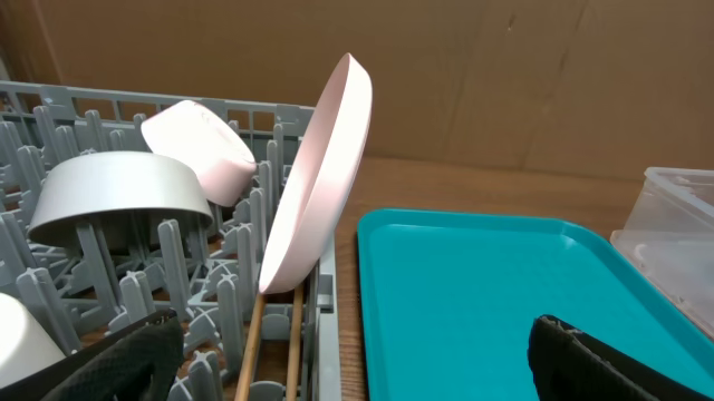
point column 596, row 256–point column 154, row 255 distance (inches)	18.8
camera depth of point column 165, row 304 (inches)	11.0
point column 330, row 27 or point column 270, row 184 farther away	point column 330, row 27
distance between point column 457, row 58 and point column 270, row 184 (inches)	14.0
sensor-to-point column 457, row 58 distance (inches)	21.1
